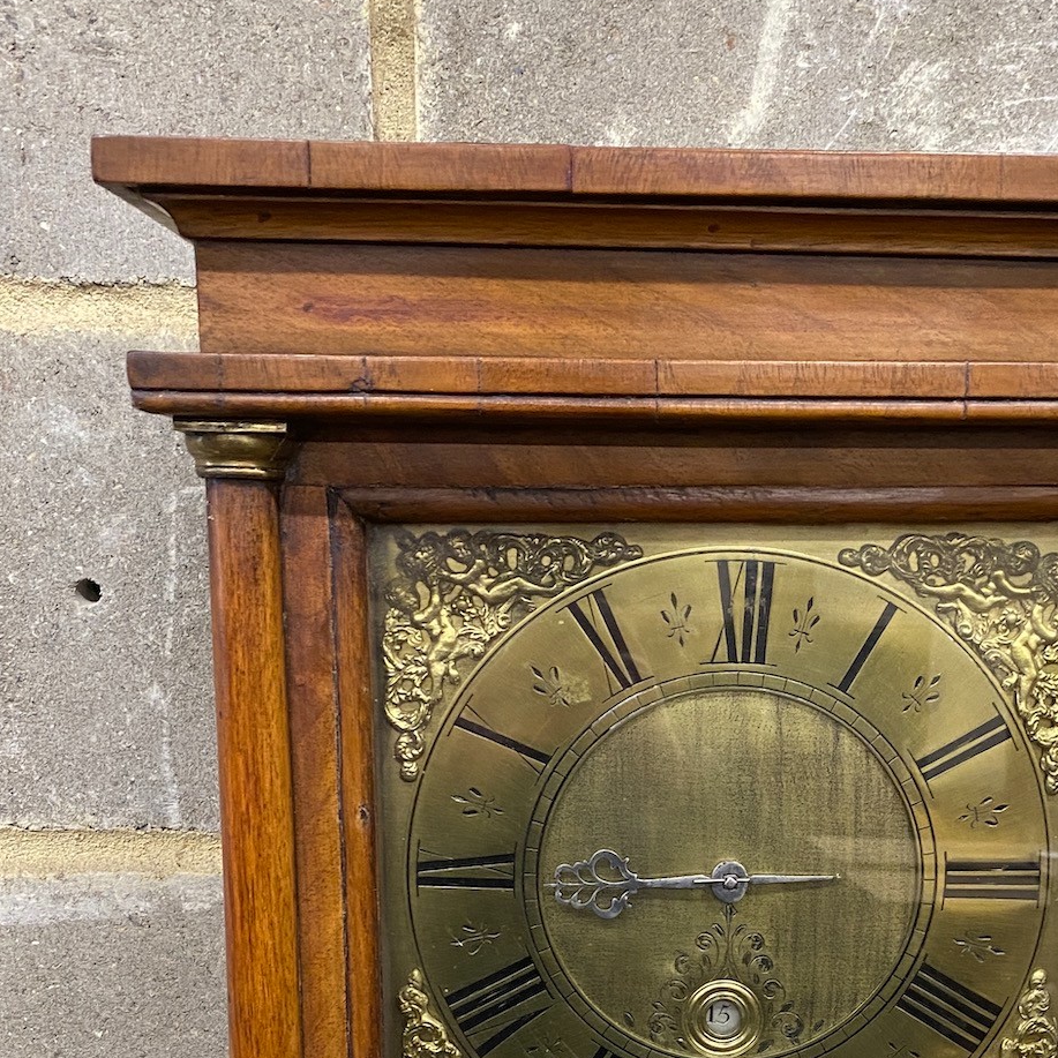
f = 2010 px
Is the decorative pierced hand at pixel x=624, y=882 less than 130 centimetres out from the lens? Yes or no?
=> yes
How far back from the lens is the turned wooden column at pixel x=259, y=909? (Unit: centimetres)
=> 72.0 centimetres
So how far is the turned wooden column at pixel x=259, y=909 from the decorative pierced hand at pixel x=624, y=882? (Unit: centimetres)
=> 13.3 centimetres
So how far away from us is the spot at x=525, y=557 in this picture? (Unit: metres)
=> 0.733 metres
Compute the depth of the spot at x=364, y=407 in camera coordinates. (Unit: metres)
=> 0.687 metres
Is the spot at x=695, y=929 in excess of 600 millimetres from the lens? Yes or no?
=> yes
